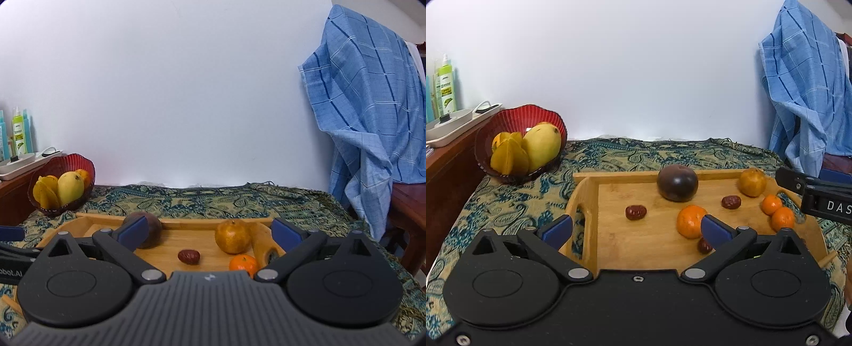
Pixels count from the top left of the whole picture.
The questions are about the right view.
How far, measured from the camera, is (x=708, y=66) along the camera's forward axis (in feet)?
1.805

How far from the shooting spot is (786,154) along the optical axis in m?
0.571

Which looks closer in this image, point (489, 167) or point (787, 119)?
point (489, 167)

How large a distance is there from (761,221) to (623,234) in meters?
0.214

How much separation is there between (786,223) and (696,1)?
634mm

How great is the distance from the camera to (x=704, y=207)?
11.42 inches

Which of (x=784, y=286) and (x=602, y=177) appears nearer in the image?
(x=784, y=286)

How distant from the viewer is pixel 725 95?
1.985 ft

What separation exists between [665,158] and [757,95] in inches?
19.31

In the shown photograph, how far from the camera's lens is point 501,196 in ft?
0.987

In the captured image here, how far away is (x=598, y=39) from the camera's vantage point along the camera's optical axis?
1.549 feet

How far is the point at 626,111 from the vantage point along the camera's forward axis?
0.590 m

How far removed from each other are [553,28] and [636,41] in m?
0.250

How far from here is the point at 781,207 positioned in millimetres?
240

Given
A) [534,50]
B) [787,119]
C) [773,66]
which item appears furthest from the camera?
[787,119]

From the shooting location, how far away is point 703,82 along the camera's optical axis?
0.575 meters

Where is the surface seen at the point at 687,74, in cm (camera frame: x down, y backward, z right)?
(-29.1, -55.7, 15.5)

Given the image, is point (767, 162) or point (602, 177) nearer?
point (602, 177)

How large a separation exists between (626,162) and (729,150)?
31.6cm

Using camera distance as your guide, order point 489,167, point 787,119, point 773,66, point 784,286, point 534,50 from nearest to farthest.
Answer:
1. point 784,286
2. point 489,167
3. point 534,50
4. point 773,66
5. point 787,119

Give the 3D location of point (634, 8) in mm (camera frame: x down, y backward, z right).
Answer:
(-457, -436, -8)

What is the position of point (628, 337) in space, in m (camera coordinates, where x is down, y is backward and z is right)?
(0.041, -0.035, -0.002)

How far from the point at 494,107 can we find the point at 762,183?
2.221 ft
